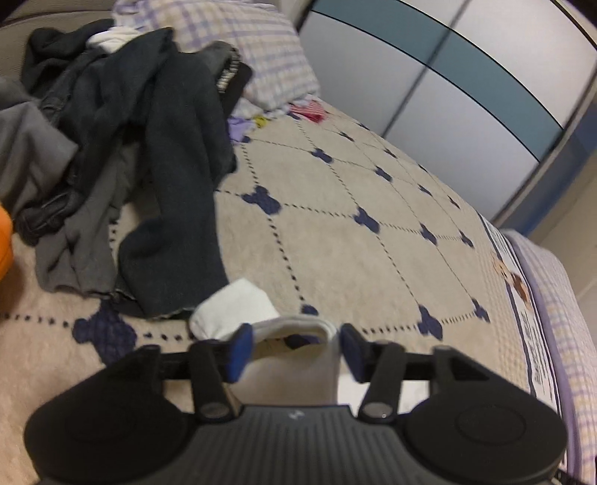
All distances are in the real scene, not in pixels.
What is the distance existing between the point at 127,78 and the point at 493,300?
2.564 feet

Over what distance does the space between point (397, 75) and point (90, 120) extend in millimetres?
1577

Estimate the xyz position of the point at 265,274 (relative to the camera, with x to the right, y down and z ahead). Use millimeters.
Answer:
(-34, 13, 313)

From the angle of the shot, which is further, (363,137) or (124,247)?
(363,137)

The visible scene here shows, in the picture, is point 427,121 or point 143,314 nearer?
point 143,314

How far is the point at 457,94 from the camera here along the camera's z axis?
1.13 metres

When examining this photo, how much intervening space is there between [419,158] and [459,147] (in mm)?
262

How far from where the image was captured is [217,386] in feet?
0.23

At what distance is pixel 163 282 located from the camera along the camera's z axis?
22.6 centimetres

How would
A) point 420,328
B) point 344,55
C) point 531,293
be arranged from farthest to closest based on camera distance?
1. point 344,55
2. point 531,293
3. point 420,328

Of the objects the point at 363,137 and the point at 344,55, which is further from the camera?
the point at 344,55

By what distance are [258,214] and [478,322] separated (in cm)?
45.6

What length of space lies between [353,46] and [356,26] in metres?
0.14

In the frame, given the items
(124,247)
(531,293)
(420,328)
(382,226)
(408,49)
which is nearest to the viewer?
(124,247)

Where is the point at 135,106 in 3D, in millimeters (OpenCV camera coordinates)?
(-160, -156, 211)

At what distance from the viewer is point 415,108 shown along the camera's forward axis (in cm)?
128.3

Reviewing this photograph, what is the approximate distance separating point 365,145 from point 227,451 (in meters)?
0.94

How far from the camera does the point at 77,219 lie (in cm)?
19.6

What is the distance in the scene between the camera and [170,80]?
22.3 cm

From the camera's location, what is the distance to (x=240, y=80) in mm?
357

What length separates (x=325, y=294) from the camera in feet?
1.08

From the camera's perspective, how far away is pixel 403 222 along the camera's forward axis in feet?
1.88

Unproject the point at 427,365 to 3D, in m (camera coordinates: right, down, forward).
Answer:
(0.047, 0.036, 0.086)
